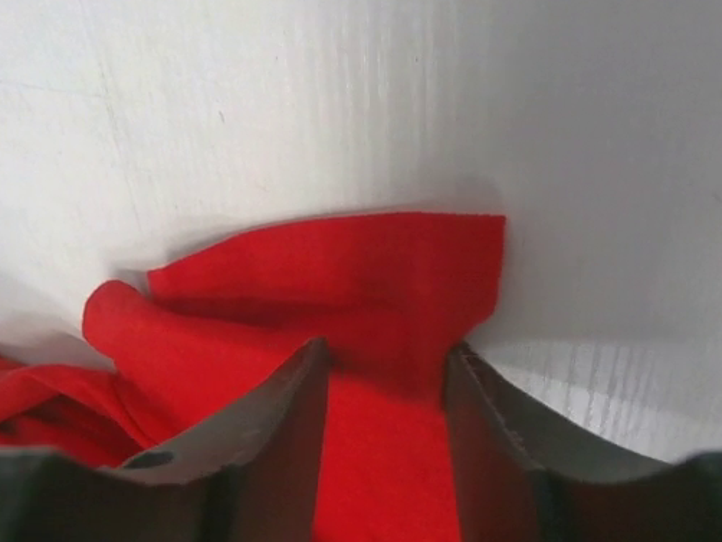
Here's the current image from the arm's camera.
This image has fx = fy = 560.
Question: What is the Euclidean distance between the surface at (x=278, y=312) and the surface at (x=384, y=65)?
a) 8.5 cm
b) 15.3 cm
c) 27.4 cm
Answer: a

Question: I'm trying to tell which is farther from the camera, the surface at (x=278, y=312) or the surface at (x=420, y=206).
a) the surface at (x=420, y=206)
b) the surface at (x=278, y=312)
Answer: b

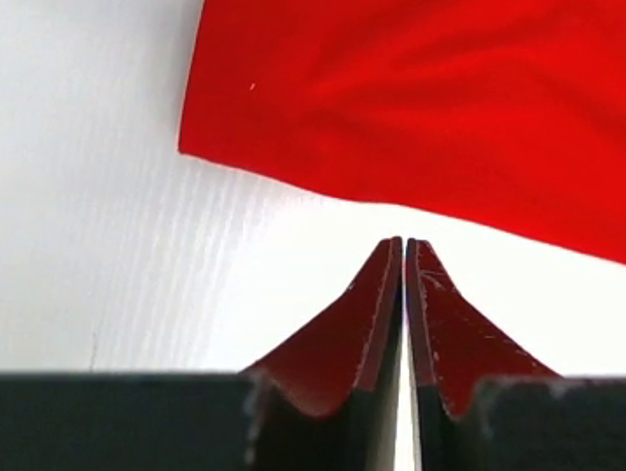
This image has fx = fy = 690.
Question: What is the Euclidean distance between the surface at (x=572, y=74) and the surface at (x=535, y=209)?
a) 7.9 cm
b) 4.9 cm
Answer: b

